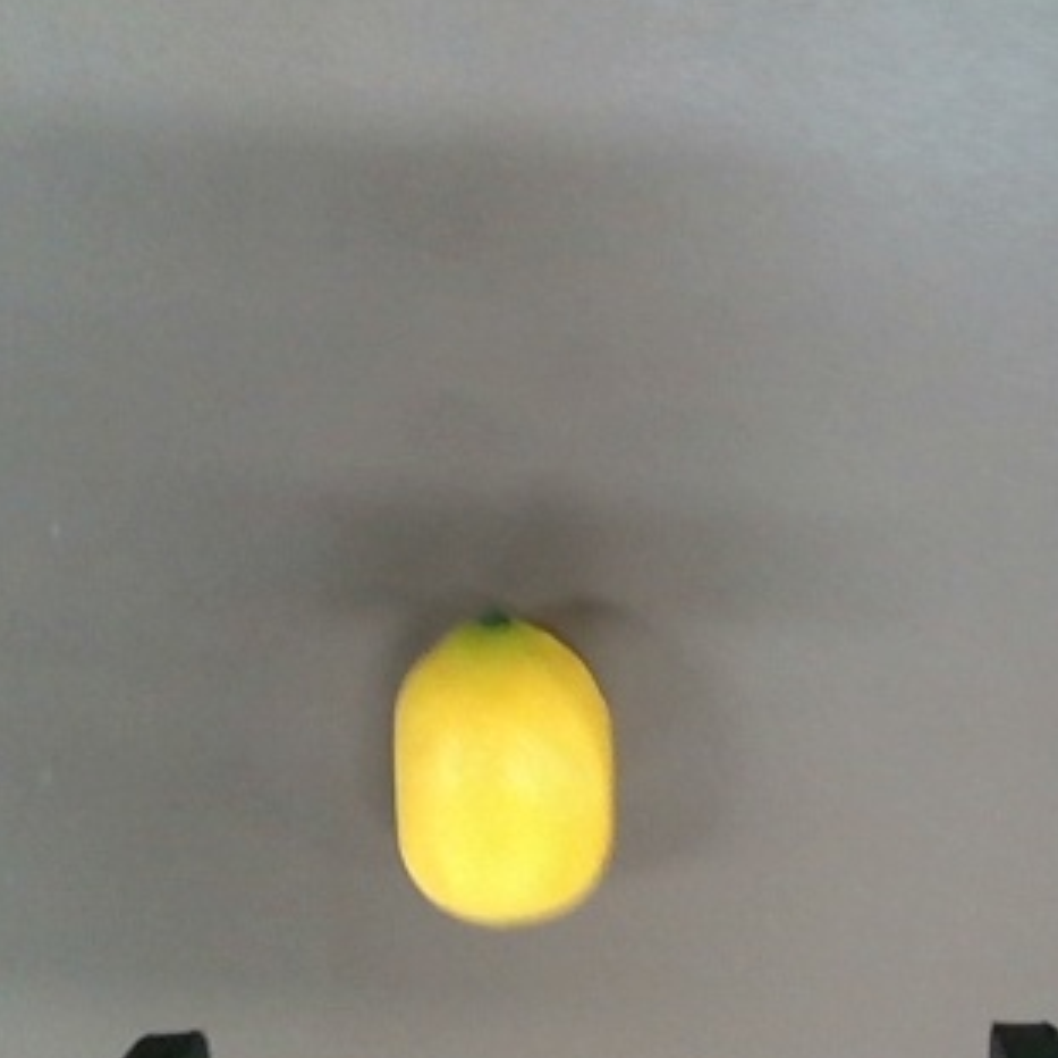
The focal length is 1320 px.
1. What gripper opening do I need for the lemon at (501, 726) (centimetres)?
5.9
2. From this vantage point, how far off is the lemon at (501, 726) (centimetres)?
34.6
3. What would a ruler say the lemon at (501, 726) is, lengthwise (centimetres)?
8.6
